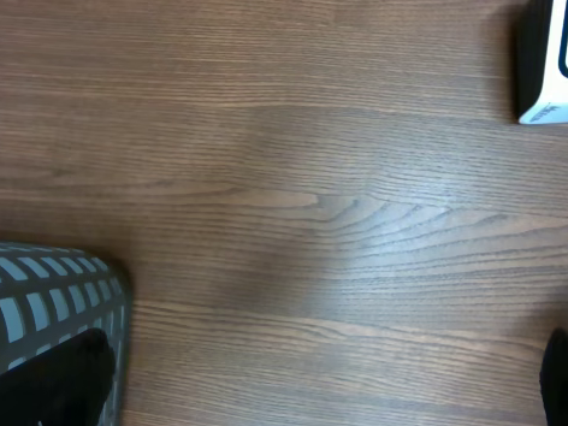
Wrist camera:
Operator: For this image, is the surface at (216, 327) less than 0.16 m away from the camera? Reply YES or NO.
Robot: NO.
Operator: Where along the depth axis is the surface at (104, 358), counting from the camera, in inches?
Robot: 3.5 in.
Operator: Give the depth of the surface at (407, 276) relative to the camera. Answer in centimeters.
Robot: 37.8 cm.
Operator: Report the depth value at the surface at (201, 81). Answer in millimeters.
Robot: 401 mm.
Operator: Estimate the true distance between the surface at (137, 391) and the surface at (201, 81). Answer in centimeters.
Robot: 32.0 cm.
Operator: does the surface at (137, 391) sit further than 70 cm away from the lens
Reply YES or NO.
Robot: NO.
